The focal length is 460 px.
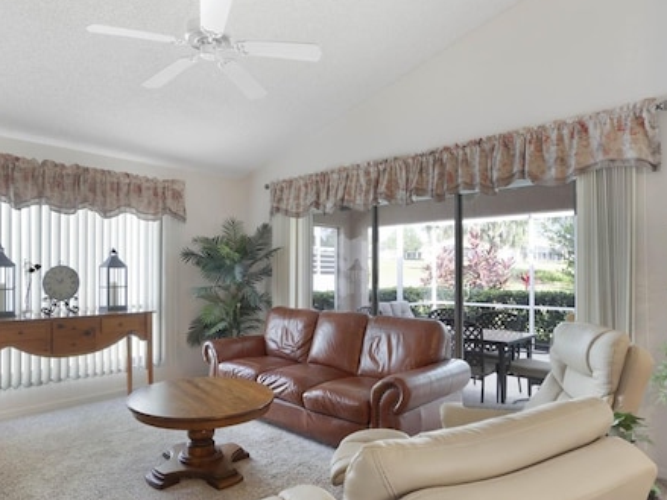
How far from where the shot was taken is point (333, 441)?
310 cm

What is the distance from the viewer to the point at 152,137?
4.25 m

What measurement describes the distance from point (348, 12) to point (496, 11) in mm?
1191

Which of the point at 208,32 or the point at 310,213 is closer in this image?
the point at 208,32

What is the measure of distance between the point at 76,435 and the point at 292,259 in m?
2.61

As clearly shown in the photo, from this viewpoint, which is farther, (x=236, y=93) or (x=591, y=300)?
(x=236, y=93)

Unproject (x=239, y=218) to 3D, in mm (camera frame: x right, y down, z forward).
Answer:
(-1153, -382, 5483)

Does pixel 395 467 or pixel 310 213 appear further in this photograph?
pixel 310 213

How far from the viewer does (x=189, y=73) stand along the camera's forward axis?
11.6 feet

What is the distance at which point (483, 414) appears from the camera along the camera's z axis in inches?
87.8

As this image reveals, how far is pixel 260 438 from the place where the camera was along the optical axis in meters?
3.33

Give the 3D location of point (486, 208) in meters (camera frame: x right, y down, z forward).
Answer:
(1.24, -0.33, 3.86)

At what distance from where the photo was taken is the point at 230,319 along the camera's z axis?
188 inches

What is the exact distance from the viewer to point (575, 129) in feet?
10.4

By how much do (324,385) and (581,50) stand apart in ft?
9.44

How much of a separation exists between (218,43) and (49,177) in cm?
251

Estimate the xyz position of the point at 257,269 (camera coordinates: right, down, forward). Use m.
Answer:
(-0.89, 0.23, 5.25)

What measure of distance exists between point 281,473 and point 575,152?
9.14ft

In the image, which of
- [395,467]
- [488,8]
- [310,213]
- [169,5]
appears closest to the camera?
[395,467]

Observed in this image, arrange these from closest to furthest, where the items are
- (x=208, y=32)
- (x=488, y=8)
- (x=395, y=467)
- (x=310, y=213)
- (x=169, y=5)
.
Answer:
(x=395, y=467) → (x=208, y=32) → (x=169, y=5) → (x=488, y=8) → (x=310, y=213)

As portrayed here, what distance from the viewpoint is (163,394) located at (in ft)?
8.89

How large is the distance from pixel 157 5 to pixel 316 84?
5.08 feet

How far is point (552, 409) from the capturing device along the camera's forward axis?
1094 millimetres
